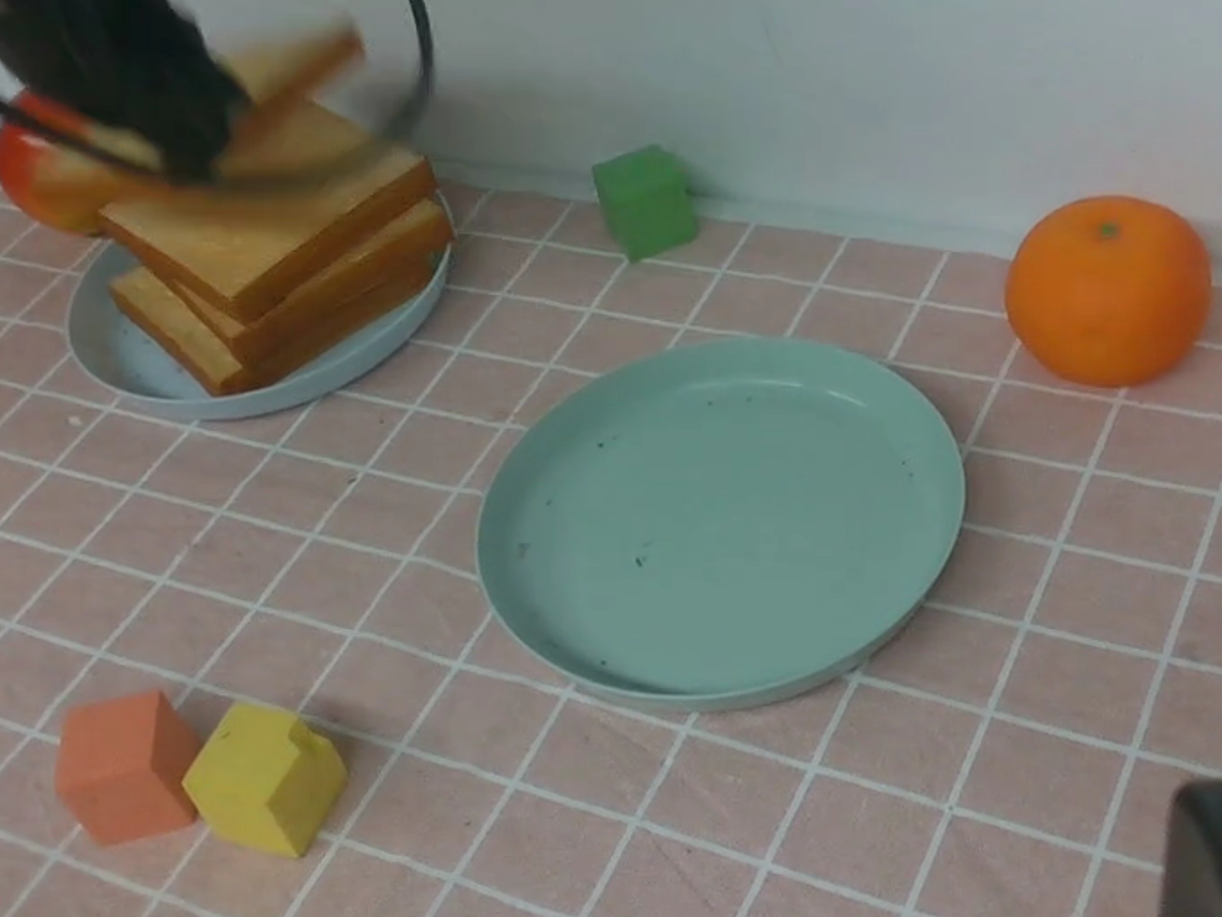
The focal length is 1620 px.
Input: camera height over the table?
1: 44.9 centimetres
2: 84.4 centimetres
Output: 1
